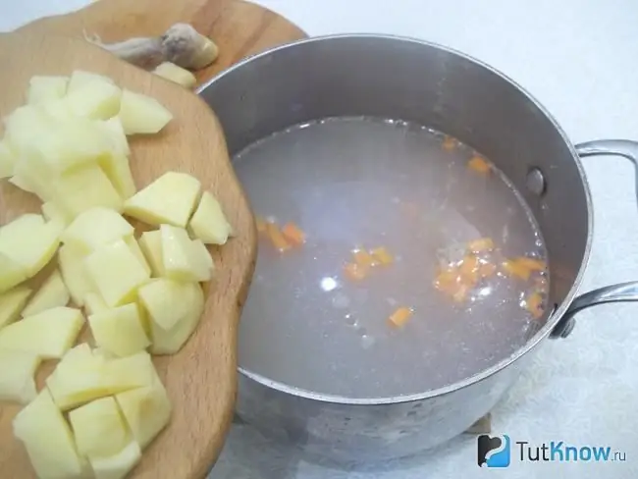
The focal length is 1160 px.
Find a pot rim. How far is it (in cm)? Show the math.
Pixel: (535, 337)
Endpoints: (420, 39), (447, 393)
Size in pixels = √((447 - 420)² + (393 - 39)²) = 355 px
Actual size ≈ 16.7 cm
Distance = focal length × actual size / size in pixels = 1160 × 16.7 / 355 = 54.6 cm
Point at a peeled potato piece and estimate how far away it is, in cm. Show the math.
Pixel: (165, 200)
Endpoints: (125, 213), (200, 187)
Size in pixels = √((200 - 125)² + (213 - 187)²) = 79 px
Actual size ≈ 3.8 cm
Distance = focal length × actual size / size in pixels = 1160 × 3.8 / 79 = 55.8 cm
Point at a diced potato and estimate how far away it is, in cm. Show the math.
Pixel: (96, 376)
Endpoints: (46, 384), (153, 366)
Size in pixels = √((153 - 46)² + (384 - 366)²) = 109 px
Actual size ≈ 4.7 cm
Distance = focal length × actual size / size in pixels = 1160 × 4.7 / 109 = 50.0 cm
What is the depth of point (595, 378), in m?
0.680
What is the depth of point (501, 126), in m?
0.726
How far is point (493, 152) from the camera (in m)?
0.755
